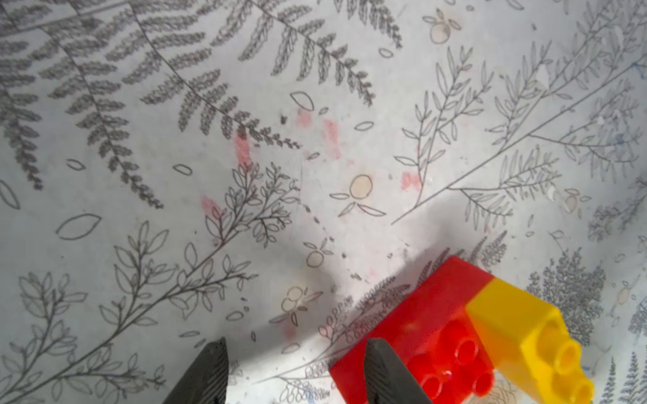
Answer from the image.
excess range of the spot at <447, 287> relative to the spot at <124, 51> - 4.7 cm
foreground pick, the spot at <442, 281> vs the spot at <32, 50> - the spot at <32, 50>
distance from camera to the spot at <80, 304> - 7.8 cm
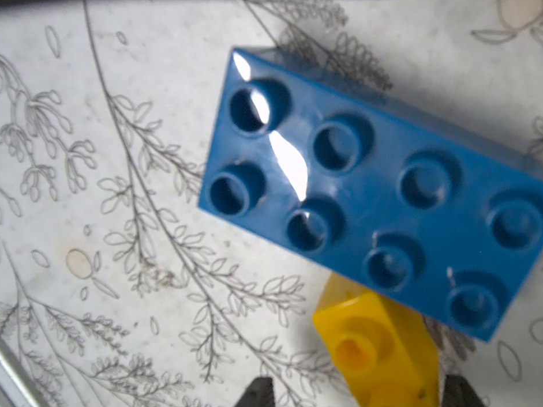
foreground pick, the spot at <466, 288> vs the spot at <518, 314> - the spot at <466, 288>
distance from camera to the spot at <44, 260> - 13.7 cm
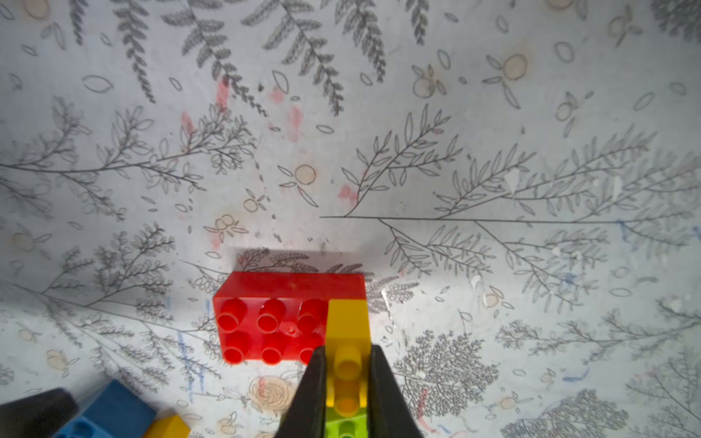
foreground pick, the spot at <70, 290> vs the spot at <73, 43> - the spot at <73, 43>
distance from camera to the spot at <214, 396> - 14.4 cm
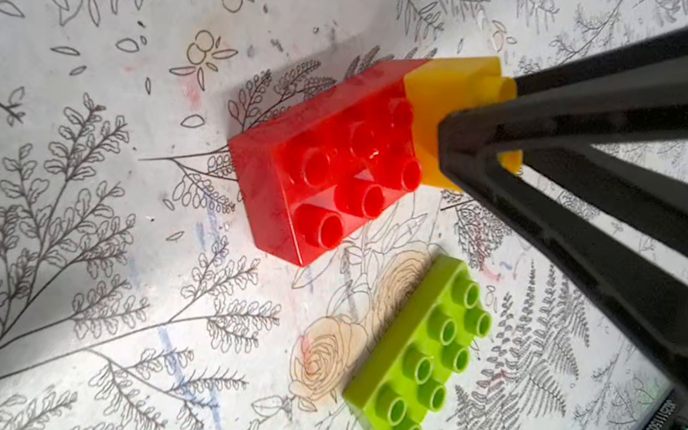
foreground pick, the spot at <466, 114> vs the spot at <76, 82> - the spot at <76, 82>
distance from camera to the spot at <1, 57> - 8.9 cm
